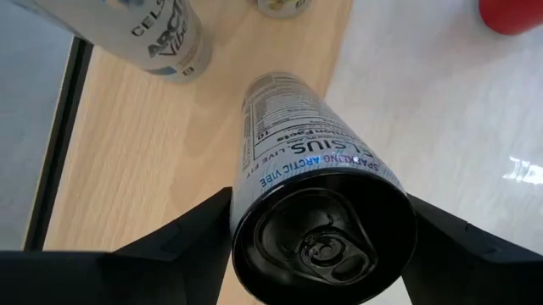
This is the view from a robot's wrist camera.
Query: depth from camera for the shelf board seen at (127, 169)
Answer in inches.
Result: 9.1 inches.
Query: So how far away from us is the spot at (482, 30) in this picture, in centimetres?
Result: 27.3 centimetres.
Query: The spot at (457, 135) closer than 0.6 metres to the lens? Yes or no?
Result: Yes.
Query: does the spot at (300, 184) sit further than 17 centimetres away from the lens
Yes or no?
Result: No.
